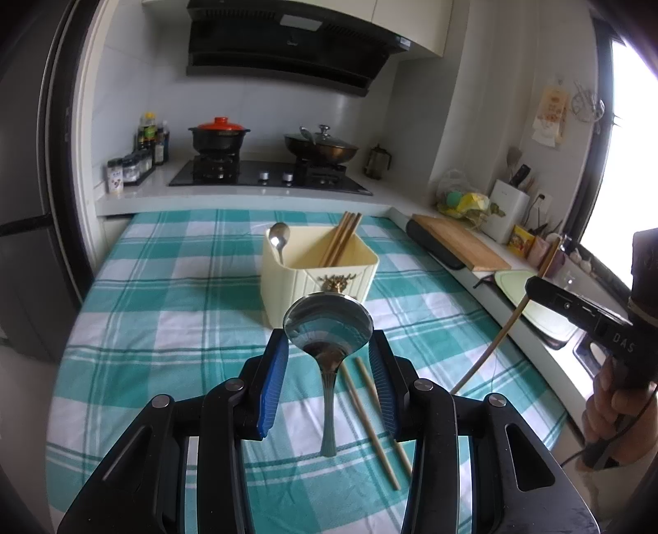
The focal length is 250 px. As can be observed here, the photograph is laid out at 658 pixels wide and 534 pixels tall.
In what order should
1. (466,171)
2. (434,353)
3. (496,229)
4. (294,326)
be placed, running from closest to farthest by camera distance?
(294,326)
(434,353)
(496,229)
(466,171)

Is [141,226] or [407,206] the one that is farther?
[407,206]

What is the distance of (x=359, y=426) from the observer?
0.910 feet

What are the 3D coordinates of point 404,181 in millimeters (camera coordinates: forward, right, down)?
(1139, 373, -438)

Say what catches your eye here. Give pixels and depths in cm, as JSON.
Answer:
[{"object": "red-lidded pot", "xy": [219, 138], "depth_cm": 76.6}, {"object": "wok", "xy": [321, 148], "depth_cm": 86.4}, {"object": "teal checked tablecloth", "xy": [165, 312], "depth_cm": 35.7}, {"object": "cream utensil holder", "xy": [319, 271], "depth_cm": 33.6}, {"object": "steel spoon", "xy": [328, 329], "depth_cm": 11.5}, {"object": "cutting board", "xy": [461, 242], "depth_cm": 68.0}]

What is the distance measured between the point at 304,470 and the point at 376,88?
60.91 inches

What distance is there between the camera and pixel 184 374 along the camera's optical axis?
0.927 feet

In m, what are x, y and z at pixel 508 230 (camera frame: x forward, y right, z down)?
(0.849, 0.750, -0.172)

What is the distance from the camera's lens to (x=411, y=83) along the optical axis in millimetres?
978

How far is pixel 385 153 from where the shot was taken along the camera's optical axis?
1.203 meters

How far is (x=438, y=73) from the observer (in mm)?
803

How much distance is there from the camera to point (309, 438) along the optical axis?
255 mm

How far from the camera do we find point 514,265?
2.382 feet

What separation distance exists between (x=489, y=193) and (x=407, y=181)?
398mm

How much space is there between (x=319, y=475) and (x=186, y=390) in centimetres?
19.5

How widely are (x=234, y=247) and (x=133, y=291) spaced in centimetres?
25.9

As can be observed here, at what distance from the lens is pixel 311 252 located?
1.504 feet

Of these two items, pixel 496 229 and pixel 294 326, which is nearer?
pixel 294 326
